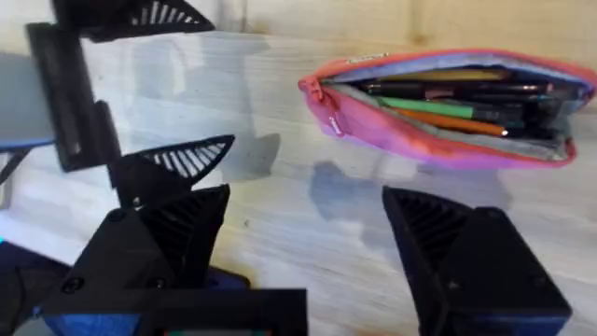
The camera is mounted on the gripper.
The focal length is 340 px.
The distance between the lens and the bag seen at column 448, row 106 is 11 inches.
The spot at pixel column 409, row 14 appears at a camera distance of 13 inches.
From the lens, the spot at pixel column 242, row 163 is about 16 inches away.
